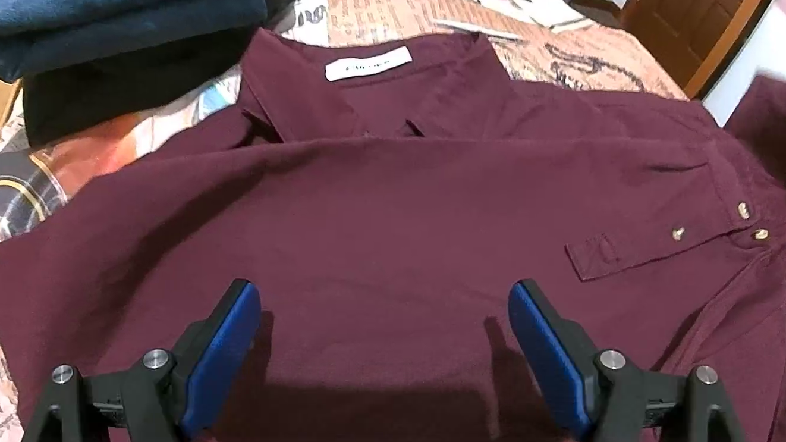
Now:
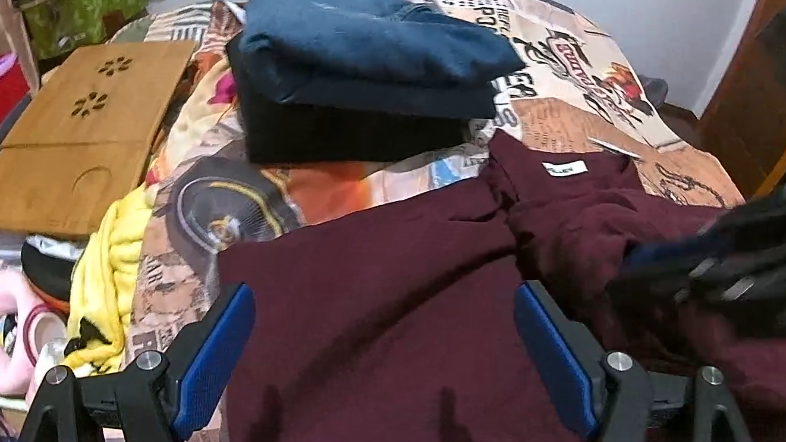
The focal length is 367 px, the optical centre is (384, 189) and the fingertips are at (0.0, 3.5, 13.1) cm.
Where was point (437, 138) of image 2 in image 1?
[218, 60]
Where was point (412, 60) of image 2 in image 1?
out of view
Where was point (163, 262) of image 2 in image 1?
out of view
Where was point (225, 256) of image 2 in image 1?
out of view
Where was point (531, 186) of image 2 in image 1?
[283, 94]
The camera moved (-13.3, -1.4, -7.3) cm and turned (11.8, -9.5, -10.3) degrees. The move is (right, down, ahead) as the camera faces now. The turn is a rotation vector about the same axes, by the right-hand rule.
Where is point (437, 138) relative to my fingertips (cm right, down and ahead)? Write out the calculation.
Same point in image 1: (218, 60)
Lens distortion: too large to triangulate
Estimated depth ~ 36.5 cm
Right of the camera = (x - centre x) * depth / focal length = (437 - 384) * 36.5 / 367 = 5.3 cm
Down from the camera = (y - centre y) * depth / focal length = (138 - 189) * 36.5 / 367 = -5.1 cm
From the fingertips = (right, down, depth) - fingertips = (5.3, -5.1, 36.5) - (0.0, 3.5, 13.1) = (5.3, -8.6, 23.4) cm
If I closed now, would that point be between the fingertips? no
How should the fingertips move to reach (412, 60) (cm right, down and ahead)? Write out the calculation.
Same point in image 1: out of view, so can't triangulate
Estimated depth ~ 27.4 cm
Right of the camera ~ 2.2 cm
Down from the camera ~ -10.0 cm
From the fingertips = (right, down, depth) - fingertips = (2.2, -10.0, 27.4) - (0.0, 3.5, 13.1) = (2.2, -13.5, 14.3) cm
If I closed now, would that point be between the fingertips? no
